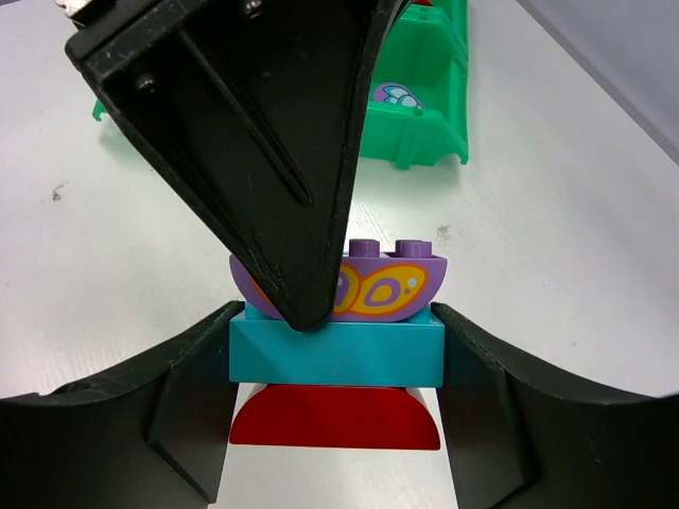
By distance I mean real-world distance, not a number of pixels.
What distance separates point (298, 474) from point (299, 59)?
11.29 inches

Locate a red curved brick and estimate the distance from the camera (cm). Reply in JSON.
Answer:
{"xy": [335, 419], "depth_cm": 12.2}

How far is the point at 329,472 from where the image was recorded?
0.298 meters

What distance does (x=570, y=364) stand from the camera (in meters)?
0.334

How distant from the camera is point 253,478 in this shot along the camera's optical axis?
11.61 inches

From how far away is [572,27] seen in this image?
49.6cm

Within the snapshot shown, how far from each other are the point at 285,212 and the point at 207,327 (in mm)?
40

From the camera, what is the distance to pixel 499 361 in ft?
0.293

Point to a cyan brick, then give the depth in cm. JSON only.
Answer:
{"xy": [335, 355], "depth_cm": 12.1}

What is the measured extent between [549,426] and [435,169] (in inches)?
14.35

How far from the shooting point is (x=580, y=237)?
1.246 feet

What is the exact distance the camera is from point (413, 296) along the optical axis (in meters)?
0.121

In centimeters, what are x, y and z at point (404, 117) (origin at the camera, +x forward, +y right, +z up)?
(33.3, 5.5, 10.8)

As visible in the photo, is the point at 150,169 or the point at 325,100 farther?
the point at 150,169

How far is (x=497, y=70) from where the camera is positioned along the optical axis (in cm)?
46.0

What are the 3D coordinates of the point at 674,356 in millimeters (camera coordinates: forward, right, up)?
(339, 278, -85)

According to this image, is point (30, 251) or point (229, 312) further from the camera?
point (30, 251)

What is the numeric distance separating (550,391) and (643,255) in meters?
0.392

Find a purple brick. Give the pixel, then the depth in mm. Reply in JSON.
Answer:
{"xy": [392, 285], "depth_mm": 120}

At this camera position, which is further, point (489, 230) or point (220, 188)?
point (489, 230)
